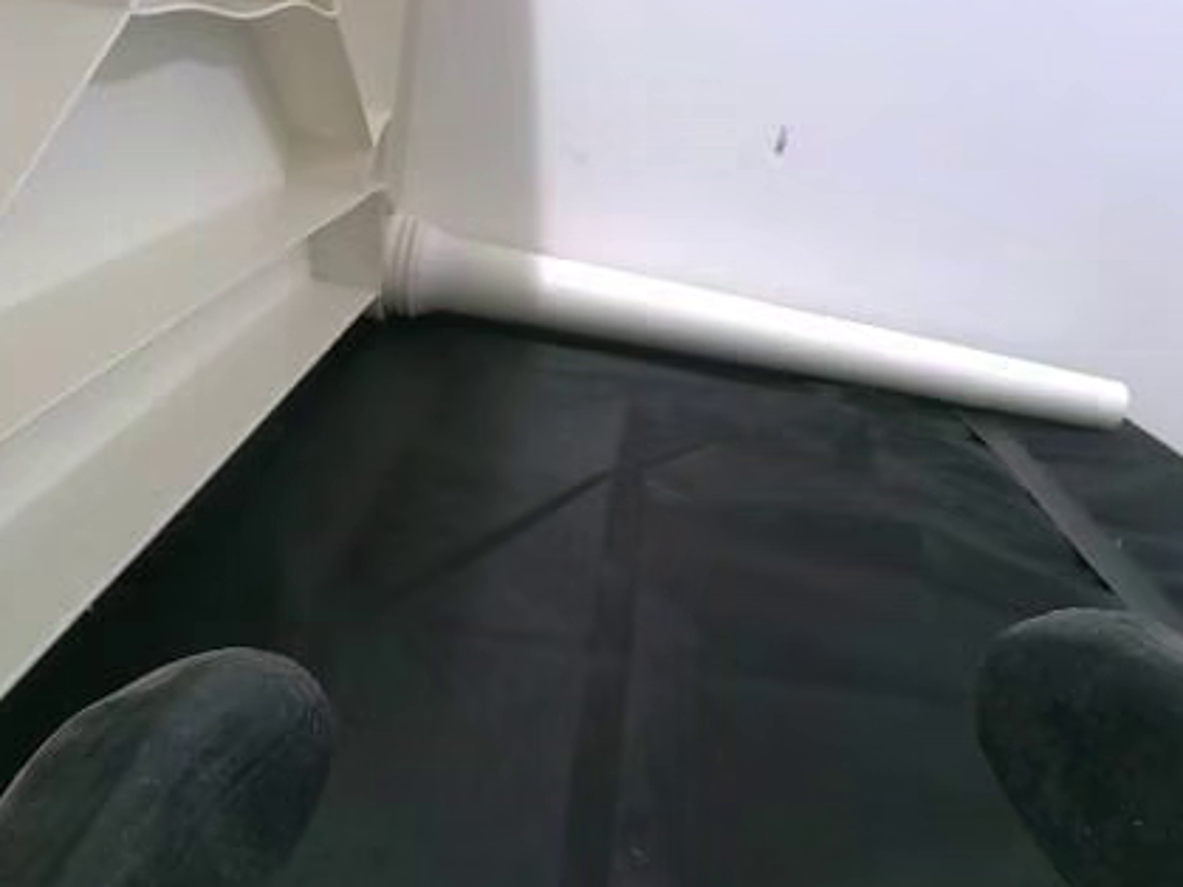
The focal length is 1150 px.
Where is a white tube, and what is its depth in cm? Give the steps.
Position in the image: (439, 272)
Edges: (389, 262), (1093, 426)
Size in the image = √((1093 - 389)² + (426 - 262)²) = 723 px
Physical size ≈ 41.4 cm
Depth = focal length × physical size / size in the image = 1150 × 41.4 / 723 = 65.9 cm
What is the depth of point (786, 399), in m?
0.61
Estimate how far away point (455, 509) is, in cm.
43.3
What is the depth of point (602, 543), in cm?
43.0
